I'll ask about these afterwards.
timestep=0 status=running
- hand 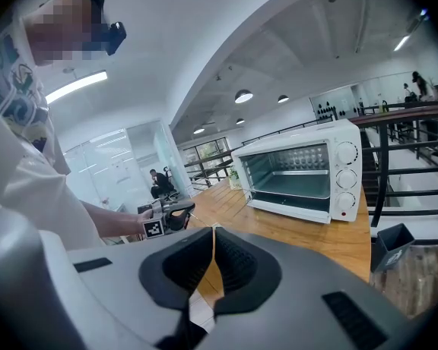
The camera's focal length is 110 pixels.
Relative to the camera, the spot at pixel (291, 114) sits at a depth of 4.59 metres.
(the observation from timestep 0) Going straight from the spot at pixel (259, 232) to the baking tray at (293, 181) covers 0.26 metres.
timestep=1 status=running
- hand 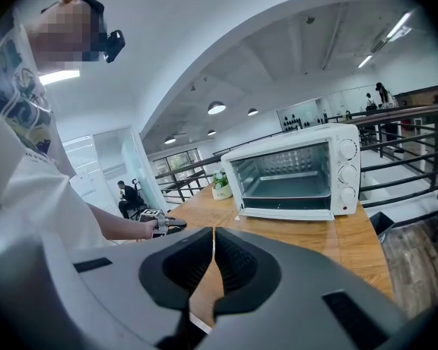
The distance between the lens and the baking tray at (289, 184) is 0.44 metres.
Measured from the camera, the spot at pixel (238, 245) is 0.07 metres away.
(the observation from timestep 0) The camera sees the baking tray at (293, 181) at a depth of 0.44 metres.
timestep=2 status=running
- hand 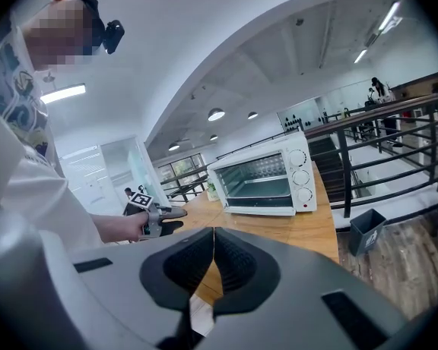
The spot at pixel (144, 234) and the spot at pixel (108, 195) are 2.93 metres apart.
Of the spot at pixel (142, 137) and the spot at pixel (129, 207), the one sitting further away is the spot at pixel (142, 137).
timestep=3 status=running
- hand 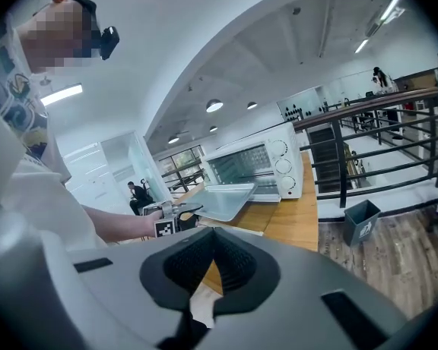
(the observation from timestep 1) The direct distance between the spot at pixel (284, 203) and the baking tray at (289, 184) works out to 0.11 metres.
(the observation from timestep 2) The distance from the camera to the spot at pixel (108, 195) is 1.99 metres.
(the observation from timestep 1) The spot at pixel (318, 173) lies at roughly 0.39 metres from the camera.
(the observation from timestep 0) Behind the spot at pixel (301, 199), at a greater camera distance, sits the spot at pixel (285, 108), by 4.33 metres.
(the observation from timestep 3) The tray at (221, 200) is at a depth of 0.42 metres.
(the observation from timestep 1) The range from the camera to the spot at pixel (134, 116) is 2.21 metres.
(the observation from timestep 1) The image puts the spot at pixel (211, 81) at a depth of 2.95 metres.
